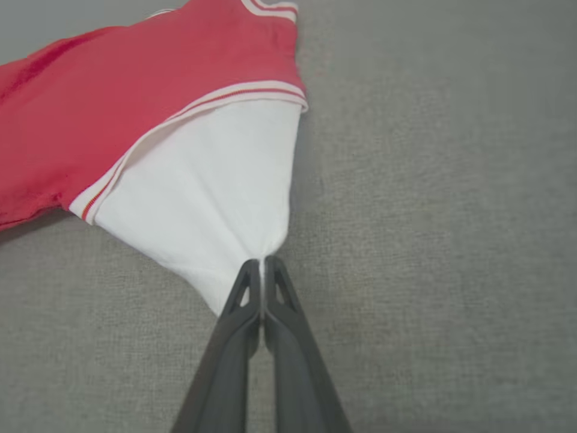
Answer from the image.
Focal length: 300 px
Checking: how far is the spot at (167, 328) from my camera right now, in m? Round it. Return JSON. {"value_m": 0.14}
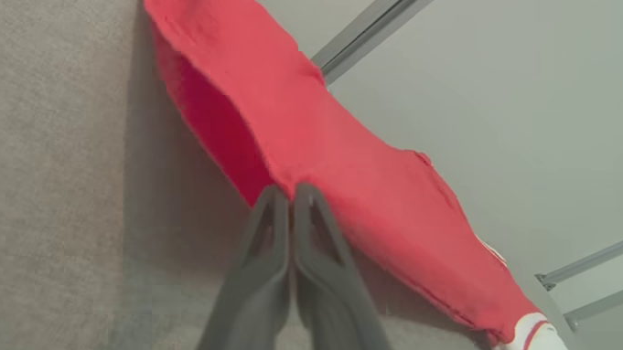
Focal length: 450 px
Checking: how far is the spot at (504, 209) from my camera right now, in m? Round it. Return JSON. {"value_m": 1.08}
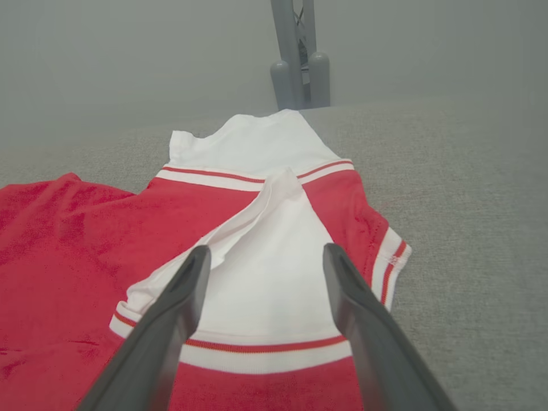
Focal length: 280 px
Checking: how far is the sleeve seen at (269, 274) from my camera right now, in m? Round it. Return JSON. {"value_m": 0.17}
